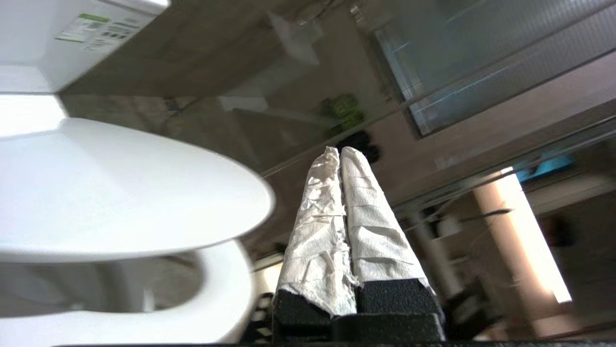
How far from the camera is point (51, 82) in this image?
0.530m

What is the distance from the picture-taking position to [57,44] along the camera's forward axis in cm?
45.0
